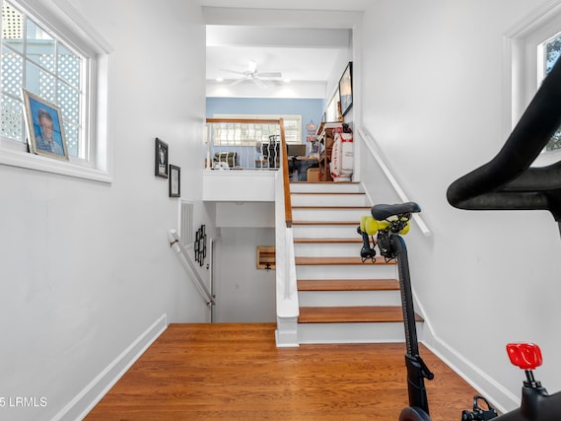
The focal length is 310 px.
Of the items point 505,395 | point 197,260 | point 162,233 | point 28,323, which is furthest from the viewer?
point 197,260

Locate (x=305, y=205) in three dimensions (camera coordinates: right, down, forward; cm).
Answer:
(34, -7, 422)

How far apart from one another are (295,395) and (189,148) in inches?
116

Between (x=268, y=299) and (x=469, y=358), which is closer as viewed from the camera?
(x=469, y=358)

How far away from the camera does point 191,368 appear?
6.89 ft

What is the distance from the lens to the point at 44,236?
4.58ft

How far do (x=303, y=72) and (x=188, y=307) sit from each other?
663 cm

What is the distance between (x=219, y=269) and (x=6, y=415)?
5.49 metres

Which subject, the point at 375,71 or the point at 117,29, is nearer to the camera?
the point at 117,29

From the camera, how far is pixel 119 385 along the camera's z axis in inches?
76.4

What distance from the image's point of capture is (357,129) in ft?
15.3

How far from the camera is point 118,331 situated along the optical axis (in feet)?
6.65

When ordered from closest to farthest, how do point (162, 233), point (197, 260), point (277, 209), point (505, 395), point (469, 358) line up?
point (505, 395)
point (469, 358)
point (162, 233)
point (277, 209)
point (197, 260)

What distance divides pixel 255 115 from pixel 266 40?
3.20 metres

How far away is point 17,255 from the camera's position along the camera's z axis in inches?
49.2

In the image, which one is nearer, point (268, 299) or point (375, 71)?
point (375, 71)

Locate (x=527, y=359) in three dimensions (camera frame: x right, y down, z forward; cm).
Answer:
(59, 36, 74)

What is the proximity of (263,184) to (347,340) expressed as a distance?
2837 millimetres

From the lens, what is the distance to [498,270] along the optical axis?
1.69m

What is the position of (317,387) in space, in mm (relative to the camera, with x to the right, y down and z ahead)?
(225, 1061, 1866)

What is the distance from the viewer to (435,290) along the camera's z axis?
233cm

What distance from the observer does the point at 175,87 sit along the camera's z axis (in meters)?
3.17

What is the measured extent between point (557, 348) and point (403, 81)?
96.2 inches
